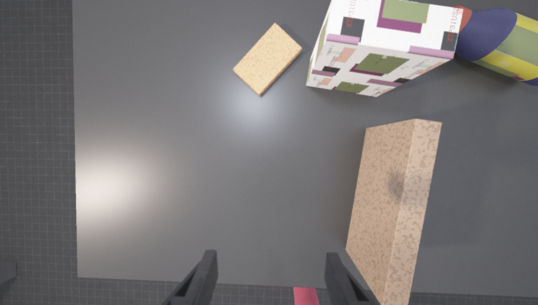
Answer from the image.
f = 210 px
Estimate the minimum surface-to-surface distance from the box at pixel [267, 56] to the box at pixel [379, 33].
1.4 cm.

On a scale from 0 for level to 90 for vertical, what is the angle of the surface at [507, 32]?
18°.

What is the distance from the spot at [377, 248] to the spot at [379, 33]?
17.9 cm.

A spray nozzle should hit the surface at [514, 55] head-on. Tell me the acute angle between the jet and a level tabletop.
38°.

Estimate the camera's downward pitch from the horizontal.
87°.

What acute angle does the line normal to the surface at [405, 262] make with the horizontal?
90°.

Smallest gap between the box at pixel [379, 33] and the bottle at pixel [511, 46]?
5.9 cm.

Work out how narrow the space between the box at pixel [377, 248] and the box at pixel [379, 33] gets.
4.0 cm.

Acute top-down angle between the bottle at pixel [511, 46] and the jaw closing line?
22°.

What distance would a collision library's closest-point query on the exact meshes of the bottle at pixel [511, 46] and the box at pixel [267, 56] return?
15.1 cm.

